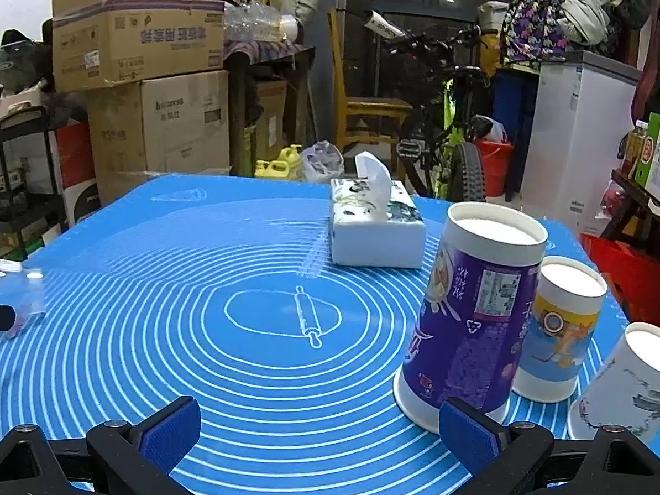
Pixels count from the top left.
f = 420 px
Q1. If this photo were converted to a disparity image with closer points shown lighter, which would be darker, the cup seen at column 24, row 300 or the white freezer seen at column 582, row 140?
A1. the white freezer

Q2. If the image is rotated 180 degrees, which side of the white freezer seen at column 582, row 140 does the cup seen at column 24, row 300 end up on: right or left?
A2. right

Q3. If you rotated the image a half turn, which side of the white freezer seen at column 582, row 140 would the cup seen at column 24, row 300 be on, right or left?
A3. right

